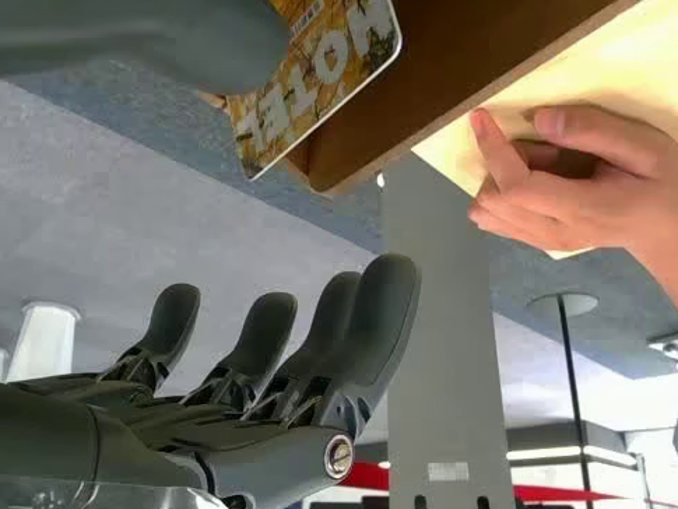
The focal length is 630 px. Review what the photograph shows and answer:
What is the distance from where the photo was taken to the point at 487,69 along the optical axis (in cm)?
9.9

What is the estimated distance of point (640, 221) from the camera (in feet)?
0.948

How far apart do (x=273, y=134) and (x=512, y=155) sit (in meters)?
0.188

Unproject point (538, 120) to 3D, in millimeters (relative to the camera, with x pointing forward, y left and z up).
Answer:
(284, -87, 59)

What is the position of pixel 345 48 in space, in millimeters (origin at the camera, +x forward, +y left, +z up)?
(96, -1, 31)

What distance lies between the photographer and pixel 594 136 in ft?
0.905

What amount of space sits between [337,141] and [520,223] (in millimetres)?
190

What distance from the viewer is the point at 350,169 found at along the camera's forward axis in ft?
0.395

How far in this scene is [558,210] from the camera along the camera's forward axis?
10.91 inches

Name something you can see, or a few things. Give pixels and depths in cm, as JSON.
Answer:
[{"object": "card", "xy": [313, 53], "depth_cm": 10.3}]

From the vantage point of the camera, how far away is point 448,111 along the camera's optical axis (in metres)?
0.104

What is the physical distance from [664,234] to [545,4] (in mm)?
239

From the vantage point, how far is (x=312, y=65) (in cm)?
10.3

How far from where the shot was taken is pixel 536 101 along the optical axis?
0.930ft
